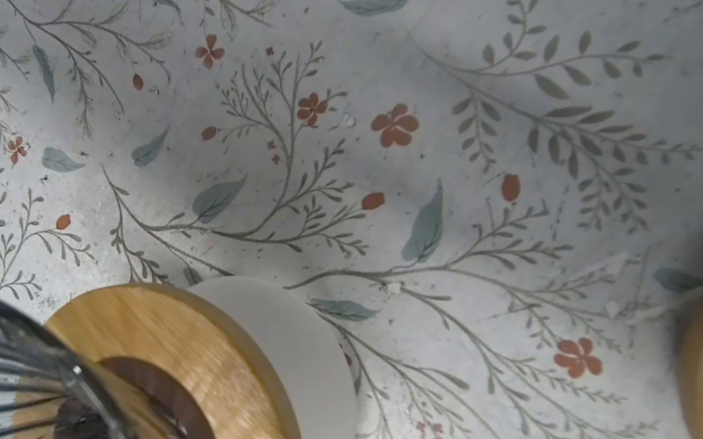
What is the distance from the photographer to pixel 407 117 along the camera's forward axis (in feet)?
0.70

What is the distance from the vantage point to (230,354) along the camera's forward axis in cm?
12.0

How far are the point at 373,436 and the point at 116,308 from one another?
0.13 m

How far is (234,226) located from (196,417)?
114 mm

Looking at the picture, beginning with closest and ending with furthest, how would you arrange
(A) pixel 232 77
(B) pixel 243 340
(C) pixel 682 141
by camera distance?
(B) pixel 243 340 < (C) pixel 682 141 < (A) pixel 232 77

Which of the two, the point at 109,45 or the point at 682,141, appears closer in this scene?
the point at 682,141

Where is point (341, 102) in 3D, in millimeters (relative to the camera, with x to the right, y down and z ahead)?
(-7, -46, 217)

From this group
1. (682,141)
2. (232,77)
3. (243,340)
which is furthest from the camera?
(232,77)

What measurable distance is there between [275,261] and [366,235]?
4.2 cm

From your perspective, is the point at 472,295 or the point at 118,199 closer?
the point at 472,295

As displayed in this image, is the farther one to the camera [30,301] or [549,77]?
[30,301]

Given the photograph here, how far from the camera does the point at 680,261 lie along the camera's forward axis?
0.20 metres

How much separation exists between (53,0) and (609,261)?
285 mm

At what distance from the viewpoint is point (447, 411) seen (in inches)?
8.14

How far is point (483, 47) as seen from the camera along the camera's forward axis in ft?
0.69

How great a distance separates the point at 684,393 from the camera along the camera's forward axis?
17.9 cm

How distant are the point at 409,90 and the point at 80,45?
0.568 feet

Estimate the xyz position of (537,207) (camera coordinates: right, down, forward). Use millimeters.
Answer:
(64, -3, 205)

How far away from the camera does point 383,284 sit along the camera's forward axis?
0.21 m

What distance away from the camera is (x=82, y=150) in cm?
23.9

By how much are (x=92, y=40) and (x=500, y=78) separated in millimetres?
196

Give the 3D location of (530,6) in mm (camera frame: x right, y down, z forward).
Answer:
(60, -71, 208)

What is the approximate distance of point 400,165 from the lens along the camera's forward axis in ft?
0.70
